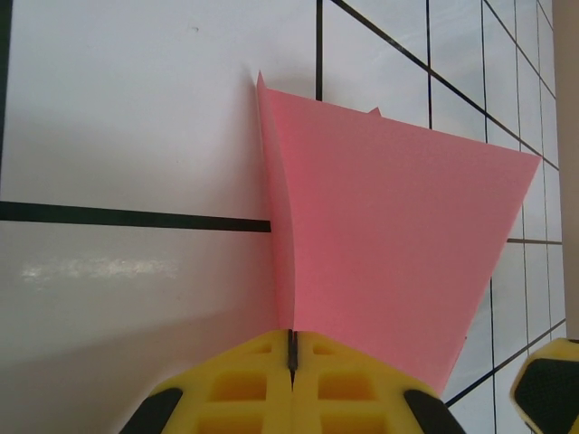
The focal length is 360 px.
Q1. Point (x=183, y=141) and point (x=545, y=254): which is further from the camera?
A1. point (x=545, y=254)

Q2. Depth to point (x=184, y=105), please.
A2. about 10.2 centimetres

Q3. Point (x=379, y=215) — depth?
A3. about 11.0 centimetres

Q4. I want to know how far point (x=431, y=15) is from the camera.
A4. about 22.2 centimetres

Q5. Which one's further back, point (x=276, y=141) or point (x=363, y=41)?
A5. point (x=363, y=41)

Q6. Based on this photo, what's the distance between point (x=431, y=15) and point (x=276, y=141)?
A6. about 18.2 centimetres

